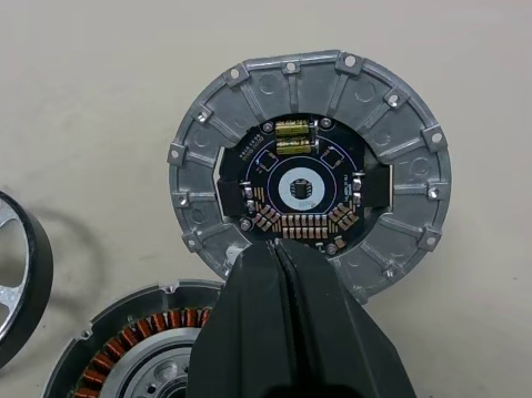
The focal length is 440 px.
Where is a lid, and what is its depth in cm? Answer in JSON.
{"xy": [312, 177], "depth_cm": 14.6}
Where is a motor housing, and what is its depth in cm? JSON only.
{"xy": [122, 387], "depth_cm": 14.9}
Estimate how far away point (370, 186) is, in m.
0.14
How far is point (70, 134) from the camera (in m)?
0.25
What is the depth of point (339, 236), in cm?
15.2
